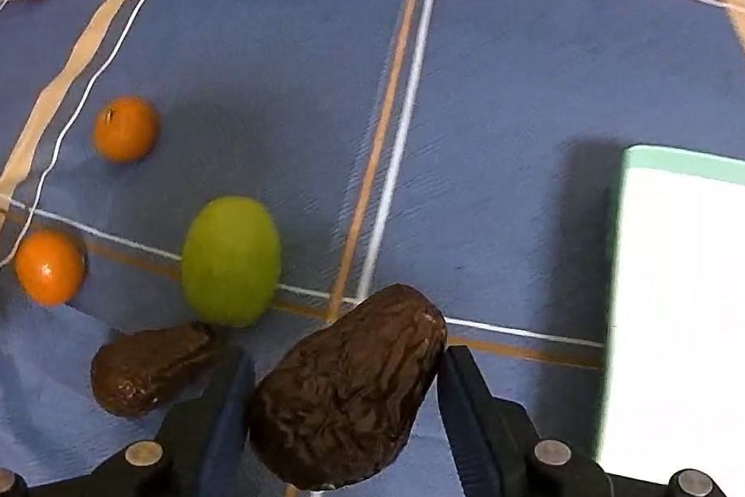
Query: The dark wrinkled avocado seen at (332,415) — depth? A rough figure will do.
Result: 95mm, roughly.
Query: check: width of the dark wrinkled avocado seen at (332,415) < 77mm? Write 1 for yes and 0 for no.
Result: 1
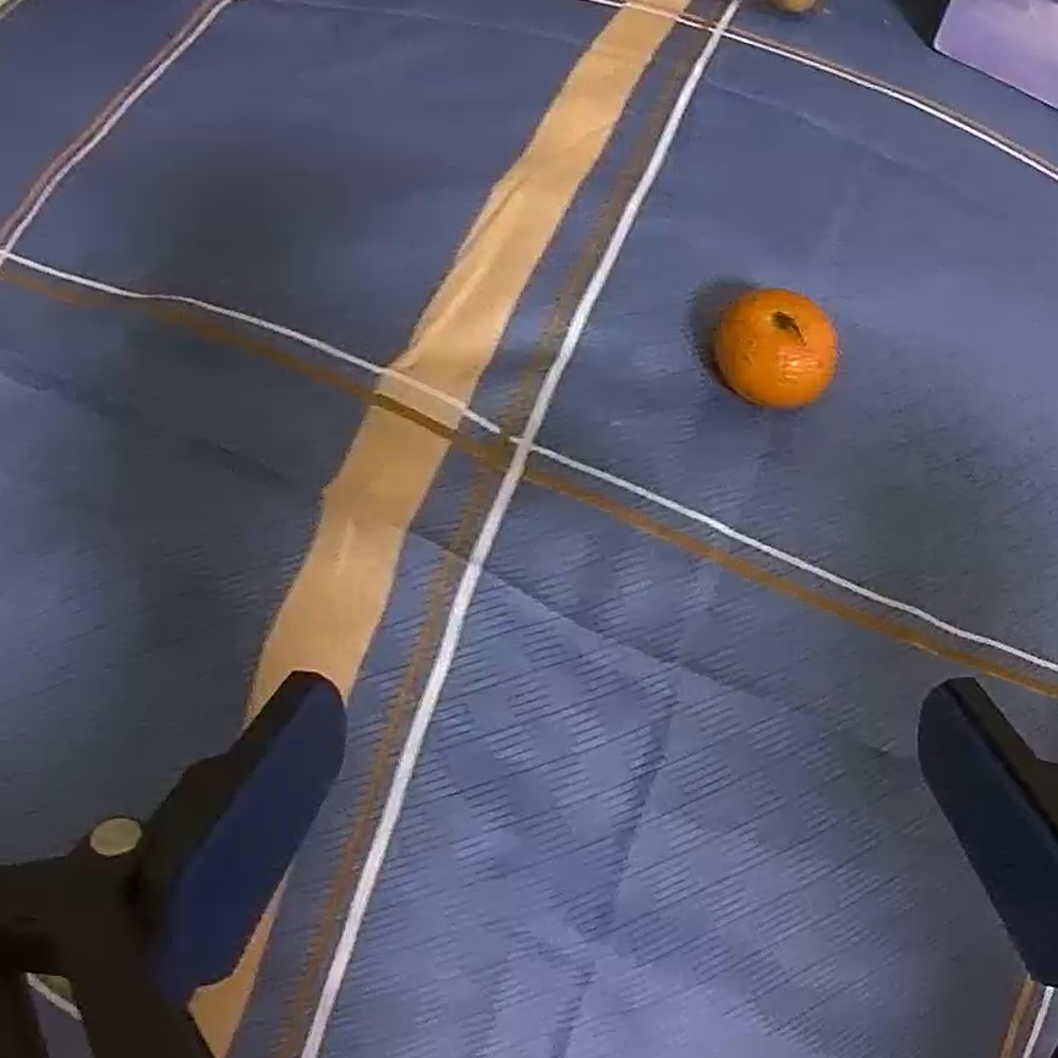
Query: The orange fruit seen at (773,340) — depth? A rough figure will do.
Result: 205mm, roughly.
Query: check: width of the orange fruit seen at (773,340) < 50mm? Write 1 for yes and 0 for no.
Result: 1
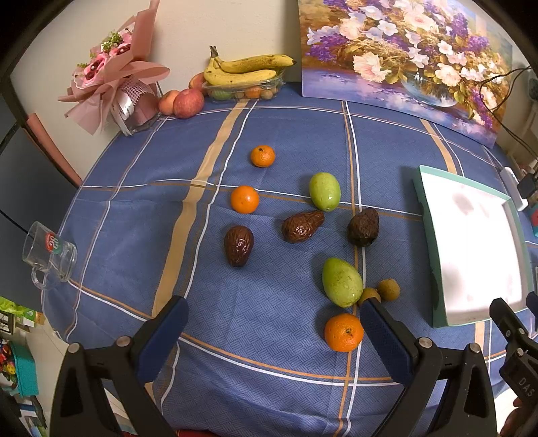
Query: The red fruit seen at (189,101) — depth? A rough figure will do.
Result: 360mm, roughly.
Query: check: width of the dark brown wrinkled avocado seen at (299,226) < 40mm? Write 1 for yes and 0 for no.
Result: 1
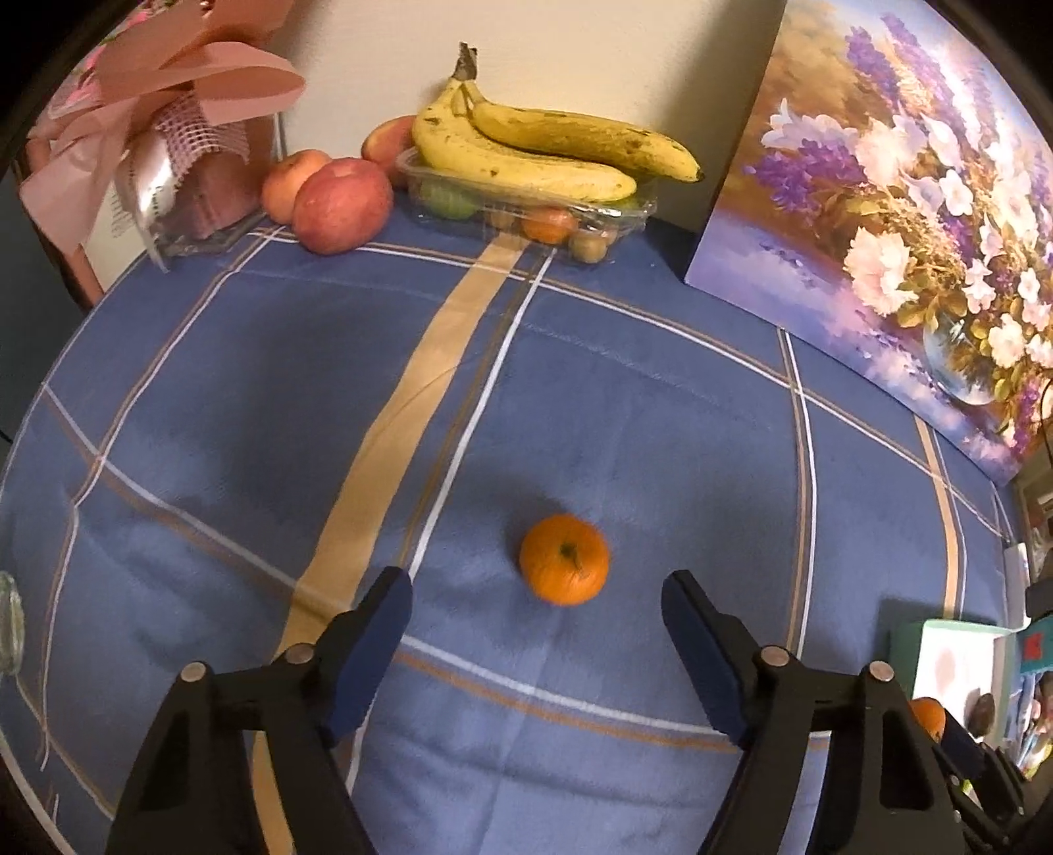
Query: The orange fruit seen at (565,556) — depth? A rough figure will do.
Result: 148mm, roughly.
